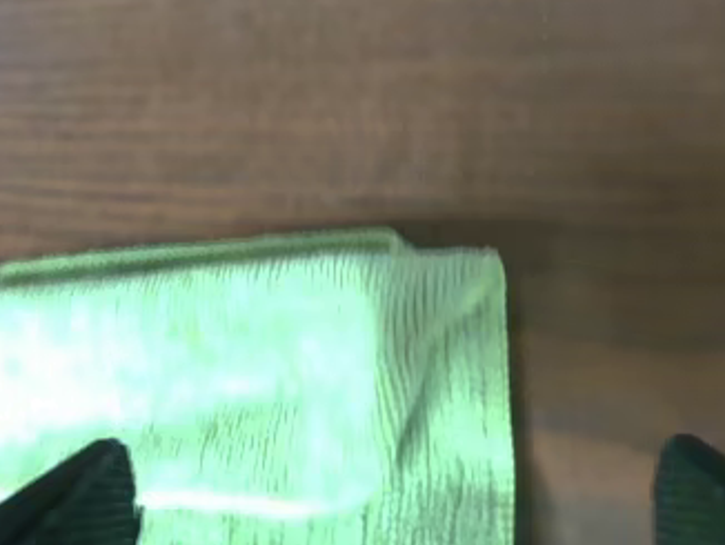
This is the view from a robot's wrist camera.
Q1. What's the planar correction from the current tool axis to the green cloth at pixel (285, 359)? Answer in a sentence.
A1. Move the gripper 2.5 centimetres to the left and 3.2 centimetres down.

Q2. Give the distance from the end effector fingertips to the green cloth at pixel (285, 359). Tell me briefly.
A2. About 8.7 centimetres from the green cloth.

